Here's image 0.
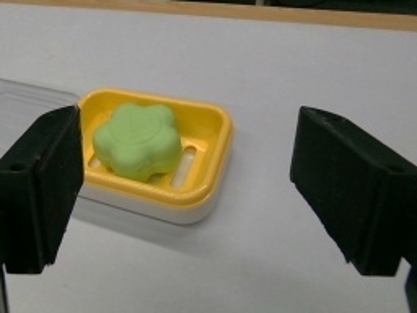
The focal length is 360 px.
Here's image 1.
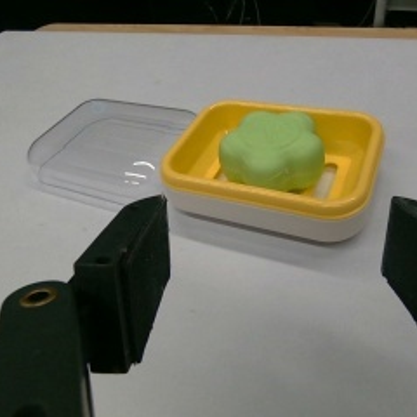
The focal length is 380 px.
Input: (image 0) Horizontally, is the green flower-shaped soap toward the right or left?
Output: left
